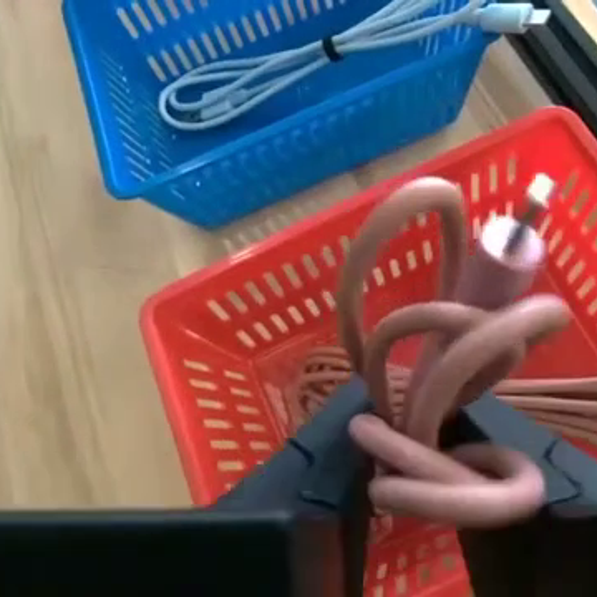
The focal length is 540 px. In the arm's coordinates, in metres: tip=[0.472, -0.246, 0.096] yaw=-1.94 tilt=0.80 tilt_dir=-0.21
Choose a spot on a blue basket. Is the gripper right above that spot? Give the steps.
Blue basket: at (380, 98)
Where the gripper would land: (412, 389)
Offset right in the image ≈ -0.010 m
Offset up in the image ≈ 0.117 m
Image right, in the arm's axes = (cos(yaw), sin(yaw)) = (cos(-1.94), sin(-1.94)) = (-0.361, -0.933)
Image up, in the arm's axes = (-sin(yaw), cos(yaw)) = (0.933, -0.361)
Move = offset right * image right + offset up * image up = -0.010 * (-0.361, -0.933) + 0.117 * (0.933, -0.361) = (0.113, -0.033) m
Goal = tip + move = (0.472, -0.246) + (0.113, -0.033) = (0.585, -0.279) m
Length of the move = sqrt(0.113^2 + (-0.033)^2) = 0.118 m
Lined up (within 0.02 m)? 0.118 >= 0.02, so no
